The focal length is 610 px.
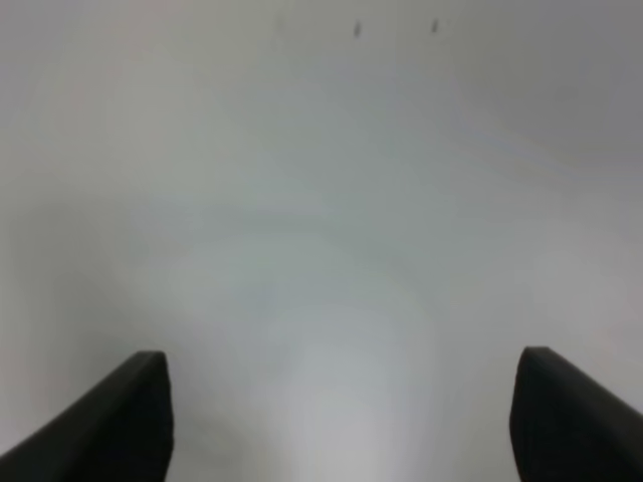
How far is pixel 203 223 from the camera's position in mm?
272

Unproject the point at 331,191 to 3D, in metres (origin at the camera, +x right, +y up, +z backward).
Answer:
(0.005, 0.020, -0.269)

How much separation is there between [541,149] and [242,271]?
0.14 metres

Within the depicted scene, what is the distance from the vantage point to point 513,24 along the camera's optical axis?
252 mm

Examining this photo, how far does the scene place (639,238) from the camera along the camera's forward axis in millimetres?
279

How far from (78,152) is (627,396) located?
280 mm

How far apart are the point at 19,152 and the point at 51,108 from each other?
0.076 ft

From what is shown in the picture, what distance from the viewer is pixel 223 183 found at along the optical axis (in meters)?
0.27

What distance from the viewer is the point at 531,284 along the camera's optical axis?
0.28 m

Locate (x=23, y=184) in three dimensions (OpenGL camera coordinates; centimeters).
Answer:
(-12.7, 2.3, -26.3)

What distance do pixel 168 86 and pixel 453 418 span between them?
0.21 metres

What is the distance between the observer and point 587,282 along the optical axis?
28.5cm

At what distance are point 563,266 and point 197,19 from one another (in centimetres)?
19.4

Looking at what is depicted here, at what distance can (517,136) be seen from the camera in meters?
0.26

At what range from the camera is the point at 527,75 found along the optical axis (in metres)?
0.26

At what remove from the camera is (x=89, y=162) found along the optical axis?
0.856 feet

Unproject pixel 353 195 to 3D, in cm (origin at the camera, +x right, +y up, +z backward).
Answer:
(1.4, 1.9, -26.9)

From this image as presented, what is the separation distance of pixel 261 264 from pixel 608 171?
0.16 m
